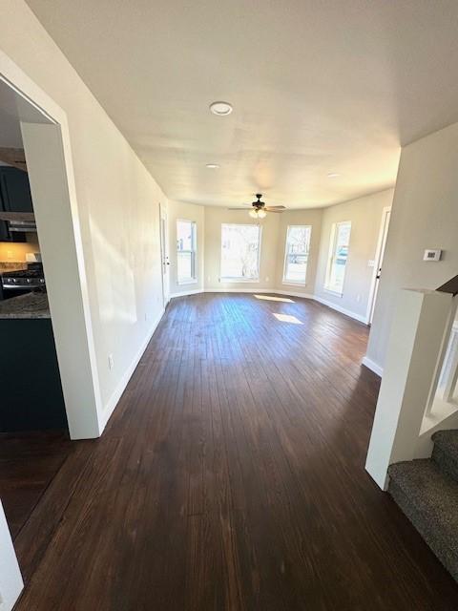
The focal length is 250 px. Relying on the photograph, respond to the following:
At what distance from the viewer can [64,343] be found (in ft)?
5.43

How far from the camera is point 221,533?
128 cm

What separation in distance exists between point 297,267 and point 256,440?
614 centimetres

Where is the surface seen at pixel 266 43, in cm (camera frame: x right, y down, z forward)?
(19, -135, 130)

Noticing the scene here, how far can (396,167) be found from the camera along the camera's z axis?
3.18 meters

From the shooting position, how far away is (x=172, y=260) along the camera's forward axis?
6293 mm

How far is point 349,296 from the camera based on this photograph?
18.2 ft

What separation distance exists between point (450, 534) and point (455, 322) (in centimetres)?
150

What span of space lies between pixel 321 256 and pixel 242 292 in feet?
7.98

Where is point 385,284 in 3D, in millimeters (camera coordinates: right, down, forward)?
(1820, -249, 2908)

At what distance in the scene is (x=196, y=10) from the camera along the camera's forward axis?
1.13m

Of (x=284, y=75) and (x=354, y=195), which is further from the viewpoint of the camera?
(x=354, y=195)

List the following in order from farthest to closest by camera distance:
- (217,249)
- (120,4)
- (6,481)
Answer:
(217,249) > (6,481) > (120,4)

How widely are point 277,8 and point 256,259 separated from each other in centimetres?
659

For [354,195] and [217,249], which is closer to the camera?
[354,195]

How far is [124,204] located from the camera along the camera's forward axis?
8.40 ft

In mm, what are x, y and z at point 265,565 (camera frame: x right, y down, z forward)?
(170, 1202, 1160)

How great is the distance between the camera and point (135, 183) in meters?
3.00

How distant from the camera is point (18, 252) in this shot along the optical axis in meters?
3.94

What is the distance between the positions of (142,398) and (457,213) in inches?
126

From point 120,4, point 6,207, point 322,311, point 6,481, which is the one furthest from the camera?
point 322,311

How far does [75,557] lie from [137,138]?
316 centimetres

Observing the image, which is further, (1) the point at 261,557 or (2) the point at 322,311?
(2) the point at 322,311
